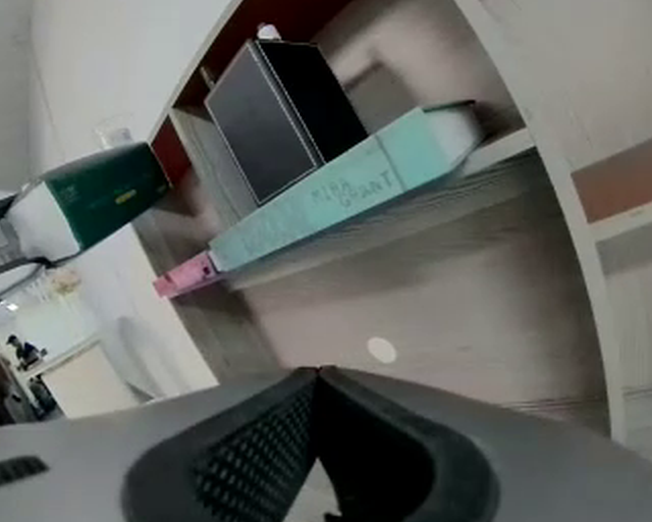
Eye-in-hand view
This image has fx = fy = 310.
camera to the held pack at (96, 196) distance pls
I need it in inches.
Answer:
9.1 inches
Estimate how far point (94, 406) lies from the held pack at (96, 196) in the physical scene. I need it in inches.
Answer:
52.5 inches
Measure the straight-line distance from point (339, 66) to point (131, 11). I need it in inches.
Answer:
22.4 inches
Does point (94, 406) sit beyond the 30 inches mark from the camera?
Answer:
yes
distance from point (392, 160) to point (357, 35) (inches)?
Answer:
9.4 inches
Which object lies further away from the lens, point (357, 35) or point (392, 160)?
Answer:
point (357, 35)
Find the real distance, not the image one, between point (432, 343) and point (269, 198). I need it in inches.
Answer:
12.0 inches
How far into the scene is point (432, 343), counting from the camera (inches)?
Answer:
16.4 inches
